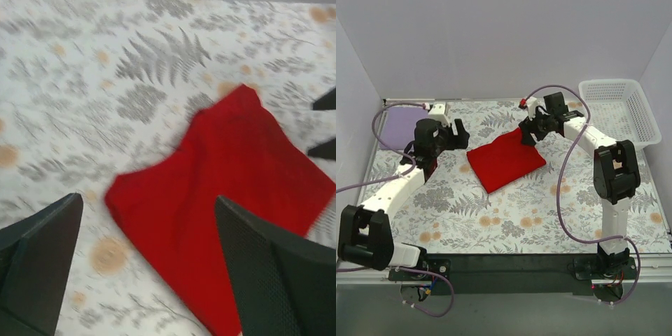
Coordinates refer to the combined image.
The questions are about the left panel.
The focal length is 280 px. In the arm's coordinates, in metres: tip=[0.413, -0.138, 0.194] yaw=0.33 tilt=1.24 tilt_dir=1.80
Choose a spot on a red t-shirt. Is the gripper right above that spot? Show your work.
Red t-shirt: at (240, 164)
Going straight down, the gripper lands at: (103, 235)
Gap right in the picture: about 0.168 m
Gap up in the picture: about 0.093 m
Picture right, in the arm's axes = (cos(yaw), sin(yaw)) = (cos(0.33), sin(0.33)) = (0.946, 0.324)
Picture up, in the arm's axes = (-sin(yaw), cos(yaw)) = (-0.324, 0.946)
Move = gap right * picture right + gap up * picture up = 0.168 * (0.946, 0.324) + 0.093 * (-0.324, 0.946) = (0.129, 0.142) m
Target = tip + move = (0.413, -0.138) + (0.129, 0.142) = (0.542, 0.004) m
Distance to move = sqrt(0.129^2 + 0.142^2) = 0.192 m
Lined up (within 0.02 m)? 0.192 >= 0.02, so no
